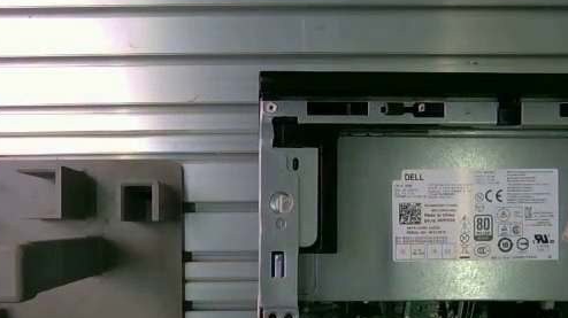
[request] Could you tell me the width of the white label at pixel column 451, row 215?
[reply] 4.1 cm wide.
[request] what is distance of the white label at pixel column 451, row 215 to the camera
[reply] Its depth is about 20.9 cm.
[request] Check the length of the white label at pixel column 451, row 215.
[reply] Around 7.7 cm long.
